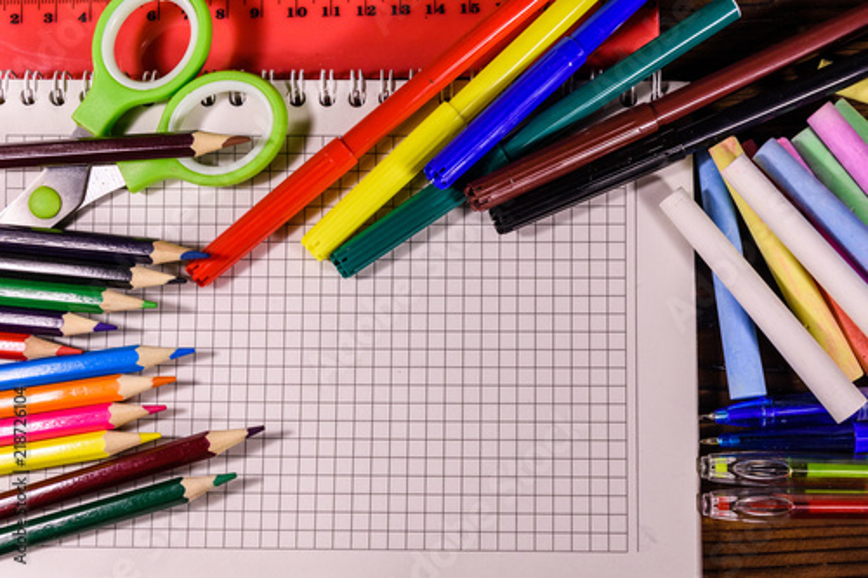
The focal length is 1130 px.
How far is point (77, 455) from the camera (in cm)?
31.2
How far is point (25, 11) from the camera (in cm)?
32.8
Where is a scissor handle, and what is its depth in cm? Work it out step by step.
Pixel: (217, 172)
Edges: (127, 183), (282, 98)
Apparent size = sqrt((282 - 127)^2 + (183 - 98)^2) = 177 px
True size ≈ 4.9 cm
Depth = focal length * true size / apparent size = 1130 * 4.9 / 177 = 31.3 cm
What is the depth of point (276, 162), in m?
0.324
